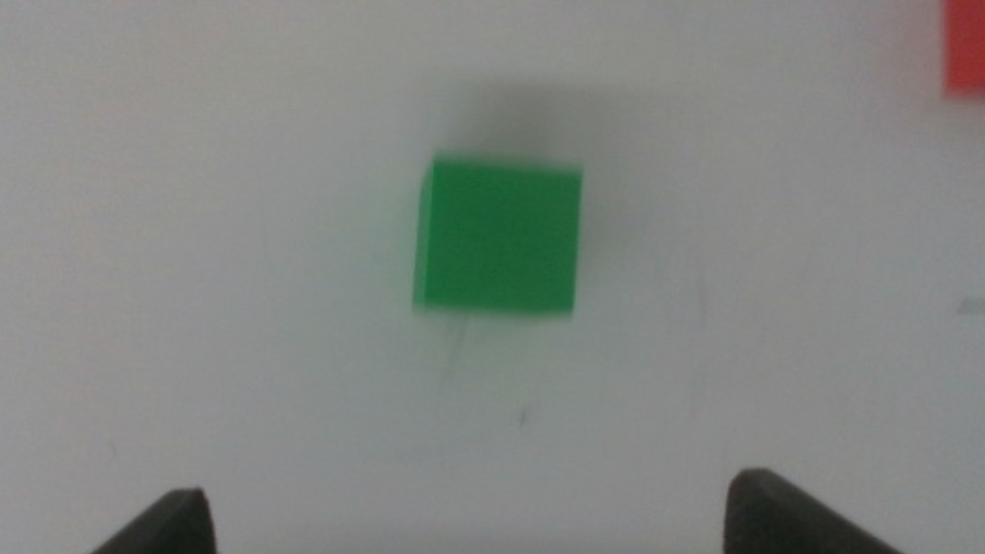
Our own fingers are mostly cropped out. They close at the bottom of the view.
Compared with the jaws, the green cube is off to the right.
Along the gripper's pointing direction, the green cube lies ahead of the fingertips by 16.0 cm.
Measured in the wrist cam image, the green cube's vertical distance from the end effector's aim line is 0.5 cm up.
